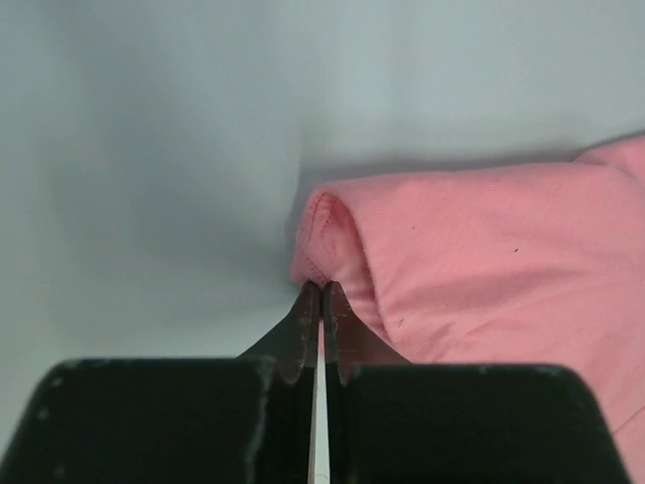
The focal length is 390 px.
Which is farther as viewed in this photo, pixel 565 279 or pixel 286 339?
pixel 565 279

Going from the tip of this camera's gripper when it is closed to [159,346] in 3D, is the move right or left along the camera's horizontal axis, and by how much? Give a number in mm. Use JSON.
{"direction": "left", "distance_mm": 58}

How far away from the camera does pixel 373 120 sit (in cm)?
13.7

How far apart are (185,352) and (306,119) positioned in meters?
0.094

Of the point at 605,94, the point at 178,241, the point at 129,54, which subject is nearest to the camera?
the point at 129,54

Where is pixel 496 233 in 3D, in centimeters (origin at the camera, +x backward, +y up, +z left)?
(-15.8, 0.5, -6.9)

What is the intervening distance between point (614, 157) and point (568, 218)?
0.034m

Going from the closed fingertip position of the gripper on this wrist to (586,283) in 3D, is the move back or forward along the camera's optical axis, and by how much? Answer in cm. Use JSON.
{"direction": "forward", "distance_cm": 3.3}

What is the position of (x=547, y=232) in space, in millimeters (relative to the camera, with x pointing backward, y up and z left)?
(-166, 5, -94)

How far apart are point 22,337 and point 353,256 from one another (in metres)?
0.113

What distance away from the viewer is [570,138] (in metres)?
0.165

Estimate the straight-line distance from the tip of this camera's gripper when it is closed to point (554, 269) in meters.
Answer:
0.106

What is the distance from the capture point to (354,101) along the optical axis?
0.134 metres

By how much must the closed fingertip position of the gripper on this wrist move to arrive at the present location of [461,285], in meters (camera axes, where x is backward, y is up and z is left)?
(-0.010, 0.001, -0.057)

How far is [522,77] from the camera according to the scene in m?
0.150

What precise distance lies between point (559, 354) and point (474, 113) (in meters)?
0.127

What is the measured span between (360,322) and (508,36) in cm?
12.0

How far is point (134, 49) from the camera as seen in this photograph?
11.1 cm

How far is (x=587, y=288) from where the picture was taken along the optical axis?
0.184 metres

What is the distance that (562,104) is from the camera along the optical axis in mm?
158

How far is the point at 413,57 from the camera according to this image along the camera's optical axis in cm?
13.5

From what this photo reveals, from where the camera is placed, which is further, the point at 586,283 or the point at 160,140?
the point at 586,283

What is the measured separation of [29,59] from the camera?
0.105m

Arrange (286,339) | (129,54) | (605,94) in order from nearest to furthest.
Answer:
(286,339) < (129,54) < (605,94)

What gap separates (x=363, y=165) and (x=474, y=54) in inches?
2.25

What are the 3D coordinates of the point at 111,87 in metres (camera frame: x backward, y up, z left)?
(-0.112, 0.045, 0.061)

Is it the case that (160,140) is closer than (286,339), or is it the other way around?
(286,339)
